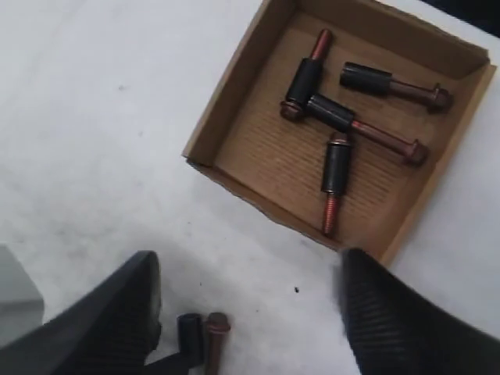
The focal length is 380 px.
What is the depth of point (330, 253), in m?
0.29
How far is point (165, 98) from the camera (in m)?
0.32
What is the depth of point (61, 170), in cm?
33.1
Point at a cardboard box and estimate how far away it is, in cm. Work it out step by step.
Pixel: (227, 87)
Edges: (230, 60), (445, 168)
Apparent size = √((445 - 230)² + (168 - 60)²) = 241 px
Real size ≈ 16.0 cm
Distance from the camera = focal length × real size / apparent size = 380 × 16.0 / 241 = 25.2 cm
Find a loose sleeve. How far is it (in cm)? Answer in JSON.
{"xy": [189, 337], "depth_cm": 28.2}
